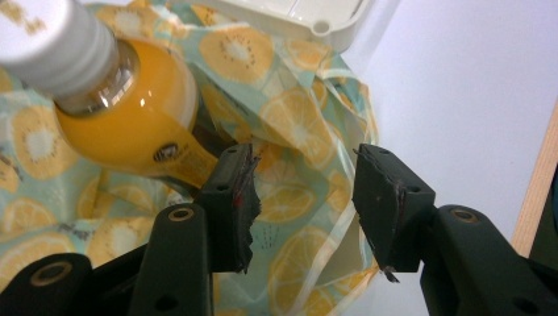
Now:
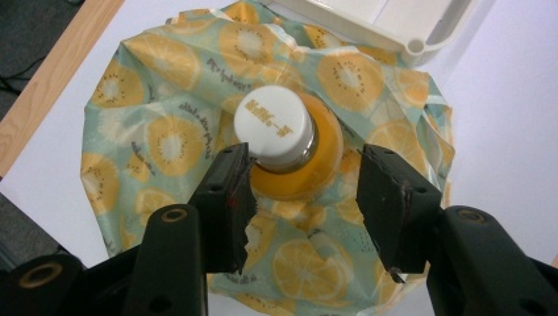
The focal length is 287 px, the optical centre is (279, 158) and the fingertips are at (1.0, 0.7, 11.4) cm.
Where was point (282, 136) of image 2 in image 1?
[32, 35]
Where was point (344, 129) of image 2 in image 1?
[234, 106]
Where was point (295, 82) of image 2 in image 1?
[176, 56]
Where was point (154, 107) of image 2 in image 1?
[17, 96]
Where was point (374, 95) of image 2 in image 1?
[265, 65]
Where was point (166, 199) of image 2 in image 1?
[36, 210]
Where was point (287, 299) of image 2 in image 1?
out of view
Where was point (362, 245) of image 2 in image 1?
[264, 241]
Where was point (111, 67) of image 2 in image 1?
out of view
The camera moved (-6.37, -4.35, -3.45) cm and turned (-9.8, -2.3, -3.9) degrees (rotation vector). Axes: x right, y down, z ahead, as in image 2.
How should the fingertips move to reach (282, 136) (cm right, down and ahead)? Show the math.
Same point in image 1: (32, 35)
Lens distortion: small
With the camera's turn undone = (32, 35) rotated by (9.8, 2.3, 3.9) degrees = (40, -41)
Disparity in x = 40 - 282 = -242 px
Pixels from centre = 40 - 279 = -239 px
Depth = (focal length * move right - pixels from centre * move ahead) / disparity = (287 * (-6.37) - (-239) * (-3.45)) / (-242) = (-1828.19 - 824.55) / (-242) = -2652.74 / (-242) = 11.0 cm
Right of the camera = (x - centre x) * depth / focal length = (282 - 279) * 11.0 / 287 = 0.1 cm
Down from the camera = (y - centre y) * depth / focal length = (136 - 158) * 11.0 / 287 = -0.8 cm
Offset = (right, down, depth) - fingertips = (0.1, -0.8, 11.0) - (1.0, 0.7, 11.4) = (-0.9, -1.5, -0.4) cm
Between the fingers? maybe
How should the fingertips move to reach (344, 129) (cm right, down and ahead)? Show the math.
Same point in image 1: (234, 106)
Lens distortion: small
With the camera's turn undone = (234, 106) rotated by (9.8, 2.3, 3.9) degrees = (249, 51)
Disparity in x = 249 - 344 = -95 px
Pixels from centre = 249 - 279 = -30 px
Depth = (focal length * move right - pixels from centre * move ahead) / disparity = (287 * (-6.37) - (-30) * (-3.45)) / (-95) = (-1828.19 - 103.5) / (-95) = -1931.69 / (-95) = 20.3 cm
Right of the camera = (x - centre x) * depth / focal length = (344 - 279) * 20.3 / 287 = 4.6 cm
Down from the camera = (y - centre y) * depth / focal length = (129 - 158) * 20.3 / 287 = -2.1 cm
Offset = (right, down, depth) - fingertips = (4.6, -2.1, 20.3) - (1.0, 0.7, 11.4) = (3.6, -2.8, 8.9) cm
Between the fingers? no
